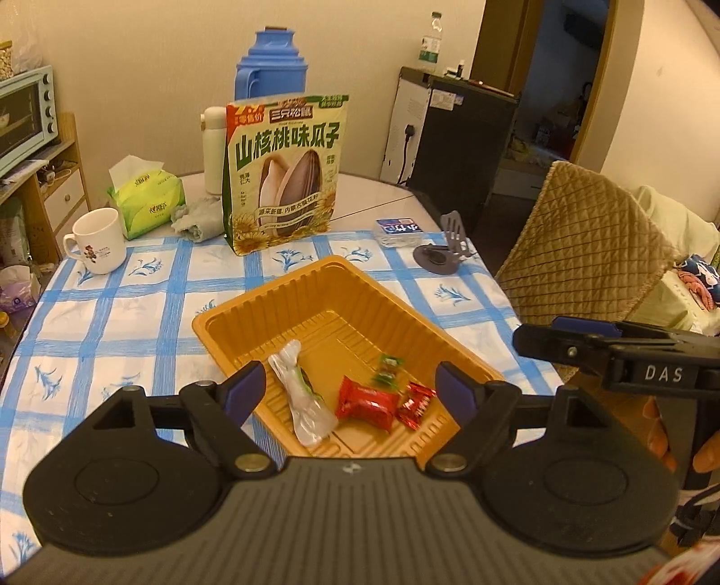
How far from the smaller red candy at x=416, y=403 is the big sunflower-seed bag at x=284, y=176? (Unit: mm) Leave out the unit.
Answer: 366
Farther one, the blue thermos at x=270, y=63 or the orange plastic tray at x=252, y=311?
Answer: blue thermos
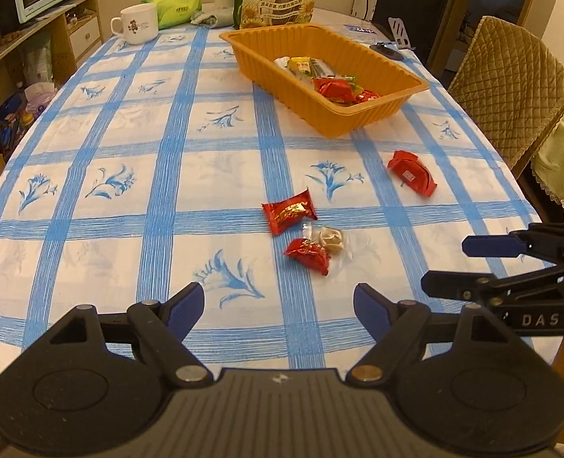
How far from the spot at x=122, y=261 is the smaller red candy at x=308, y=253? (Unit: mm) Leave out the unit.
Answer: 164
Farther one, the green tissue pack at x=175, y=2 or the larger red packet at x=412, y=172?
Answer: green tissue pack
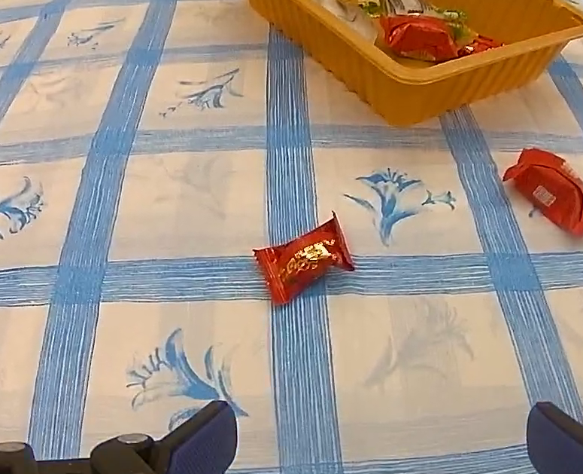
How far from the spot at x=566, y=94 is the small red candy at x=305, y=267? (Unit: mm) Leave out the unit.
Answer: 293
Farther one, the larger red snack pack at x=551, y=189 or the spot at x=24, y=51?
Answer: spot at x=24, y=51
